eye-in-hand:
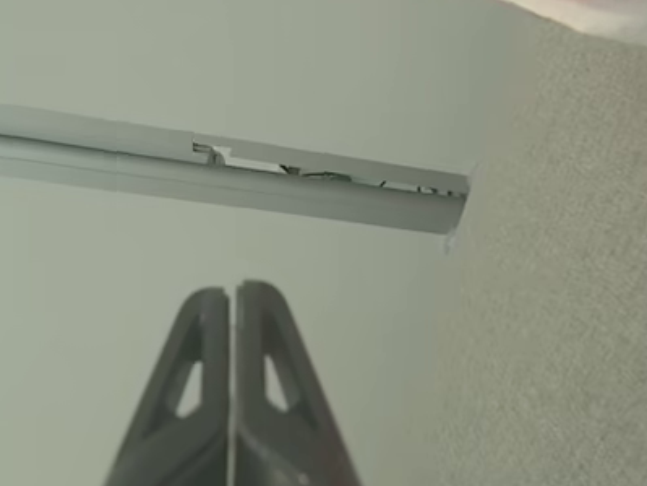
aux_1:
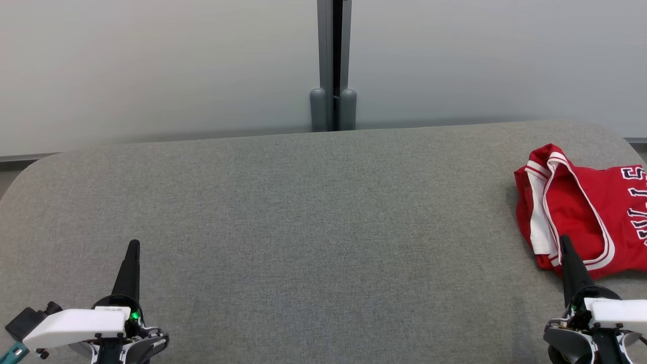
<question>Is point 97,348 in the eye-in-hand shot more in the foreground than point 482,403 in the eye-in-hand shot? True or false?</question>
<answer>False</answer>
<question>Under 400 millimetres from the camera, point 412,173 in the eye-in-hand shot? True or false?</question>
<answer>False</answer>
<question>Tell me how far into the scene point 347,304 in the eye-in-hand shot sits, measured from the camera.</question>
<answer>841 millimetres</answer>
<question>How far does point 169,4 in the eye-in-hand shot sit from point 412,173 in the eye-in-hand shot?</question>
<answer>276 millimetres</answer>
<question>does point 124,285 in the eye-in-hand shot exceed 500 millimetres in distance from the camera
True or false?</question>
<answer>True</answer>
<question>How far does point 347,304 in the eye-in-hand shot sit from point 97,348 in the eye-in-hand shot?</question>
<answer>268 millimetres</answer>
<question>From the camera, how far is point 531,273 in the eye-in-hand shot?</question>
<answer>336 millimetres</answer>
